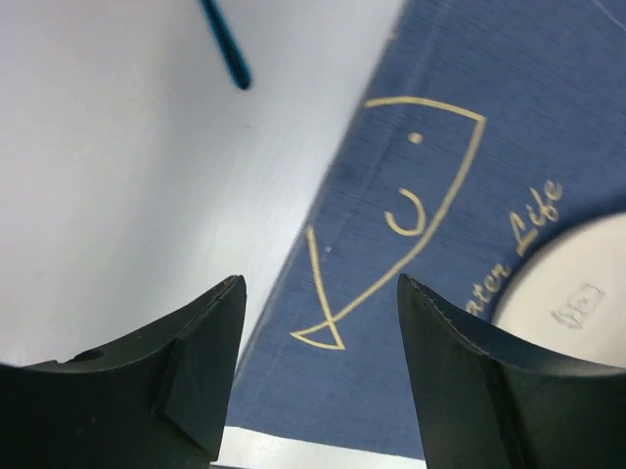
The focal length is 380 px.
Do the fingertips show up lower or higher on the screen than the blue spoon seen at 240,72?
lower

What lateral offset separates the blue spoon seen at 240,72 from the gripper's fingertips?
4.7 cm left

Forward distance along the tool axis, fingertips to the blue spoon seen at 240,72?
13.2 cm

